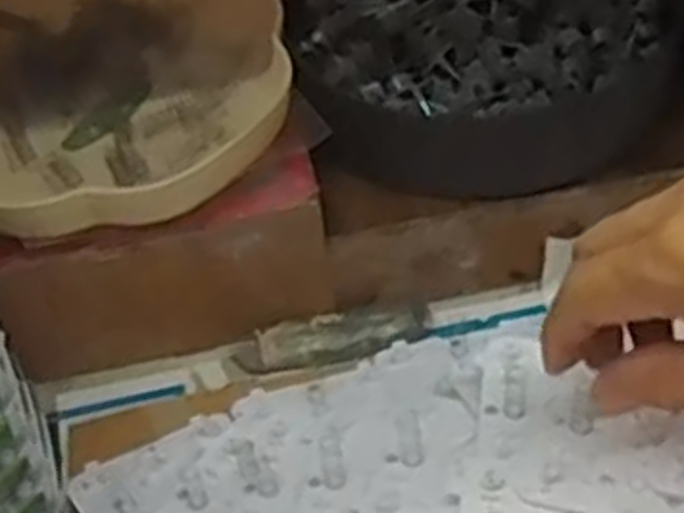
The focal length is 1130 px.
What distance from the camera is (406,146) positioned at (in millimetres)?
563

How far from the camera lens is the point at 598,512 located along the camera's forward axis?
406mm

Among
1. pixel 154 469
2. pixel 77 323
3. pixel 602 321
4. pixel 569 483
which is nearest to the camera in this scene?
pixel 602 321

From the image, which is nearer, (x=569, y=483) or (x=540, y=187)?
(x=569, y=483)

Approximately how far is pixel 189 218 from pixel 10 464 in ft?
0.467

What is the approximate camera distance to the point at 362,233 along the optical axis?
1.886 feet

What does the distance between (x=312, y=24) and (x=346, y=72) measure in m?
0.052

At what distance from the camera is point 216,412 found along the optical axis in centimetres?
56.7

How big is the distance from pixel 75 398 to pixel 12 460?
0.333 feet

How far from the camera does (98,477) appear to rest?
53.5 centimetres

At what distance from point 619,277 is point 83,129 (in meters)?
0.321

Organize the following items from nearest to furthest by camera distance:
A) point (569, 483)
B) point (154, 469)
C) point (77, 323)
point (569, 483), point (154, 469), point (77, 323)

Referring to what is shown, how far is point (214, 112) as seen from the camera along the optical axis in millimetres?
582

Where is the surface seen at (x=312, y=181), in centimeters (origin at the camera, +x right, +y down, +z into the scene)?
(-1.5, -3.6, 55.0)

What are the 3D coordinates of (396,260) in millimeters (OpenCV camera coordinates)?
(28, 2, 584)

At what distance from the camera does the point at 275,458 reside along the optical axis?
482 mm

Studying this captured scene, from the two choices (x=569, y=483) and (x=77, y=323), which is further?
(x=77, y=323)

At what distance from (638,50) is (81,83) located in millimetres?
295

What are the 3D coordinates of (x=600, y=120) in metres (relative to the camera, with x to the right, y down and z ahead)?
(0.131, -0.069, 0.583)

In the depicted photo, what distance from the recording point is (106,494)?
514 mm

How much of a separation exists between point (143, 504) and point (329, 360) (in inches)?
5.18

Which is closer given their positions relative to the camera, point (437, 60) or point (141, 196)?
point (141, 196)

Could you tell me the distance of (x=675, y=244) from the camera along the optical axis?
0.340 meters
